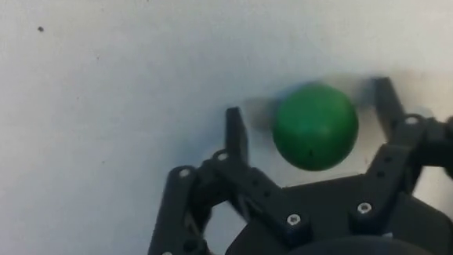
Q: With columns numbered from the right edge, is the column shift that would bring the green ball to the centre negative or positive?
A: Positive.
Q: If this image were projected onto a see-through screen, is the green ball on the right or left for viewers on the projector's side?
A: Right.
